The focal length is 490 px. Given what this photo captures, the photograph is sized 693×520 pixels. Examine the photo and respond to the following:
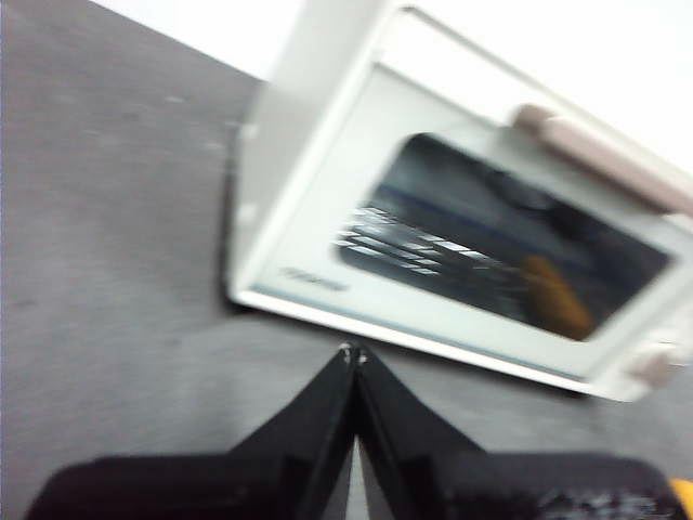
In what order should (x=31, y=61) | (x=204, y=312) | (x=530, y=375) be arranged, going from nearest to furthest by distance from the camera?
1. (x=204, y=312)
2. (x=530, y=375)
3. (x=31, y=61)

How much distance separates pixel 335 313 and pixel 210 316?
0.244 feet

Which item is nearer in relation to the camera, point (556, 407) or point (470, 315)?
point (470, 315)

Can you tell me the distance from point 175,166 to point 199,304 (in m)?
0.157

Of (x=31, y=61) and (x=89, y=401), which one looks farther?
(x=31, y=61)

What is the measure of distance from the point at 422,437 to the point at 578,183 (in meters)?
0.233

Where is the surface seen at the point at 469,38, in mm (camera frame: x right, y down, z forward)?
(49, -94, 209)

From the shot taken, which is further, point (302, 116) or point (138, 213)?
point (138, 213)

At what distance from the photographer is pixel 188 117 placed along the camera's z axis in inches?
19.12

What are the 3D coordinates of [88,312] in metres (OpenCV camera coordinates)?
(-0.137, 0.027, 0.254)

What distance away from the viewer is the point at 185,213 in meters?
0.361

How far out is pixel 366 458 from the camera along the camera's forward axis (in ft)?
0.350

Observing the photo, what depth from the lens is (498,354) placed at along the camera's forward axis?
1.177 ft

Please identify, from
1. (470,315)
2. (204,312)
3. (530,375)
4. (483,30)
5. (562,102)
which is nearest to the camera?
(483,30)

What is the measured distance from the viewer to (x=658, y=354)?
0.373m

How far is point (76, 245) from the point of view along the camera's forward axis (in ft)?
0.934

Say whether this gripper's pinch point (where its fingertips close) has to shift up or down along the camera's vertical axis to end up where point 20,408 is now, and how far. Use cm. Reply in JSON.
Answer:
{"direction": "down", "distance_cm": 3.1}

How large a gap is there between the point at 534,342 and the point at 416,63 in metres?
0.227

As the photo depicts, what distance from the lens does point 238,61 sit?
66.8 centimetres

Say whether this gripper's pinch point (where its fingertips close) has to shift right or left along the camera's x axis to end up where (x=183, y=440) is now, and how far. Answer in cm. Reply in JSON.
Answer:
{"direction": "left", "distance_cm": 8.0}

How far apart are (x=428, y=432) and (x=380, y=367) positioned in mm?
30

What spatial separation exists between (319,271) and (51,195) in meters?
0.174

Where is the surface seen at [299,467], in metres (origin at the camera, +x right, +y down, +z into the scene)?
(-0.007, 0.028, 0.066)

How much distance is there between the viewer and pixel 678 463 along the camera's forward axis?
17.61 inches

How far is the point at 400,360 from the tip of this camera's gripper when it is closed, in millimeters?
237

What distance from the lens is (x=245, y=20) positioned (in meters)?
0.638

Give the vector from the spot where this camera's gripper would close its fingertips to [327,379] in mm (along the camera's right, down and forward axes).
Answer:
(-7, -4, -16)
